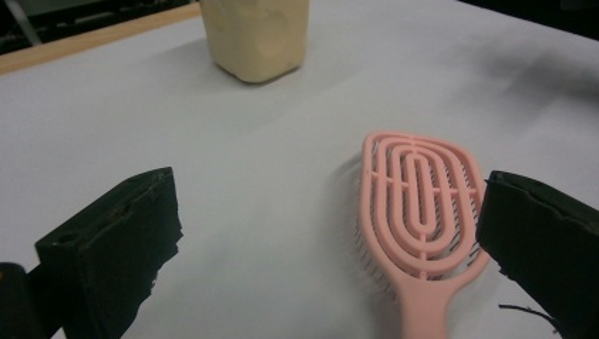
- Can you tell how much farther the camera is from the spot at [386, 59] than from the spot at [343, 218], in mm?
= 150
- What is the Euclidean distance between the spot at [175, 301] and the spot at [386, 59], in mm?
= 321
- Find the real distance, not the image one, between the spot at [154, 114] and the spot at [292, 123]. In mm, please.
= 121
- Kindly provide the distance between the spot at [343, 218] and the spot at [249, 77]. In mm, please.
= 168
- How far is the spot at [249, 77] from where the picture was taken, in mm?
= 294
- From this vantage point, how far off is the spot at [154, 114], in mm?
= 268
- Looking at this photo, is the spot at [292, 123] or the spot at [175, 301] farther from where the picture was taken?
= spot at [292, 123]
